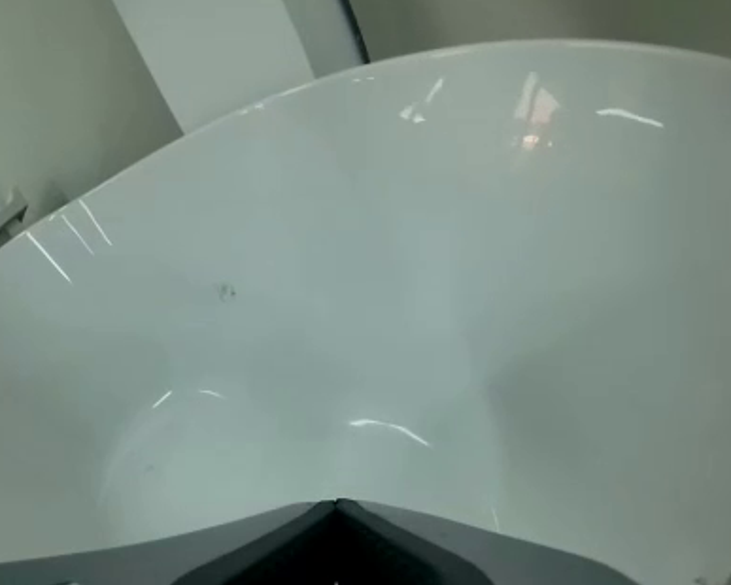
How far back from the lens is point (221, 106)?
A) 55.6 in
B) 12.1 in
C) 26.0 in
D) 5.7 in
B

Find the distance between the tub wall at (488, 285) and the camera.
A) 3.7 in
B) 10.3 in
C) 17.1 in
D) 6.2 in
B

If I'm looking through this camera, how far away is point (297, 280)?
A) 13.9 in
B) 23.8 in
A

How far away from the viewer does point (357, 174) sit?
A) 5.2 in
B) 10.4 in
B

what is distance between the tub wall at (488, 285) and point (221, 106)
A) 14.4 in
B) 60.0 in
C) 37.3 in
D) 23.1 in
A

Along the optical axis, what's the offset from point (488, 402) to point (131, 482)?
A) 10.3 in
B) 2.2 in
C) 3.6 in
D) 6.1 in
C

